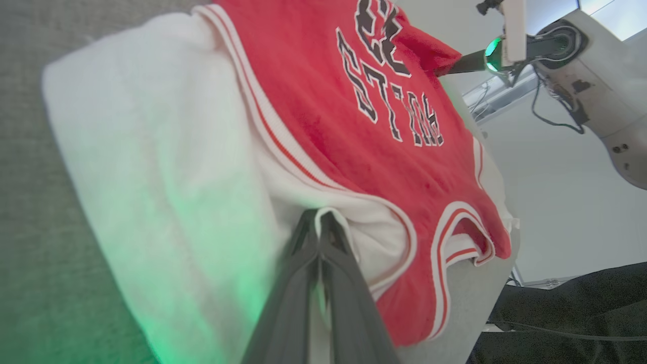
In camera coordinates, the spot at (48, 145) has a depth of 0.07 metres.
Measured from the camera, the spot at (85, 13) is 0.08 metres away.
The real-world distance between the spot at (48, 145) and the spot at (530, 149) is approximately 1.71 metres.
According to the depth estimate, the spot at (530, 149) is 1.28 metres from the camera.
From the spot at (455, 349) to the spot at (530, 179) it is 1.49 metres.
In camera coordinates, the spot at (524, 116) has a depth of 1.31 metres.
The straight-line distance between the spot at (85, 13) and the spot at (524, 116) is 1.74 metres.
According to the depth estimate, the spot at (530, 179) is 1.28 metres from the camera.
